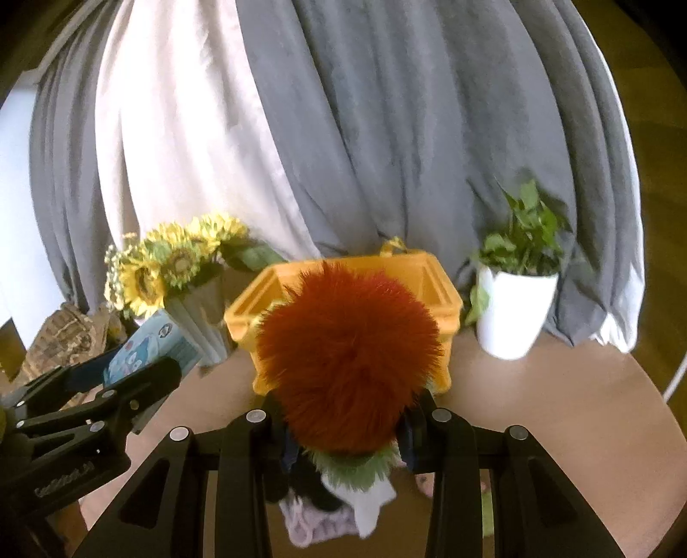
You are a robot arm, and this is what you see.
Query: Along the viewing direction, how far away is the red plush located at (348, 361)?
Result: 80 millimetres
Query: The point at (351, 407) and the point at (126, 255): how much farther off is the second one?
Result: 236 millimetres
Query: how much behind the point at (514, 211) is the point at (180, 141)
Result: 61 millimetres
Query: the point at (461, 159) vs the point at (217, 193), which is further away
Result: the point at (217, 193)
